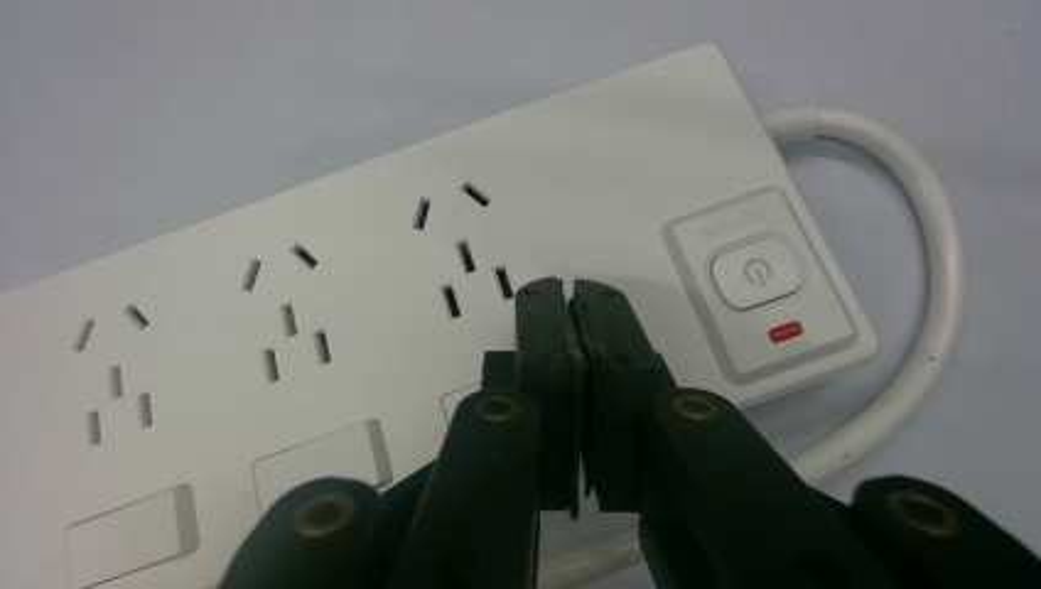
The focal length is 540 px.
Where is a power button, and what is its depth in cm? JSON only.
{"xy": [757, 271], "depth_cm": 11.3}
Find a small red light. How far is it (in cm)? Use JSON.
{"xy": [789, 330], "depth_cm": 10.9}
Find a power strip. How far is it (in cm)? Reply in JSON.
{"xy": [244, 361], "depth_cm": 12.3}
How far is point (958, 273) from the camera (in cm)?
12.8
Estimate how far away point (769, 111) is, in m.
0.140
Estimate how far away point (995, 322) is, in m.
0.131
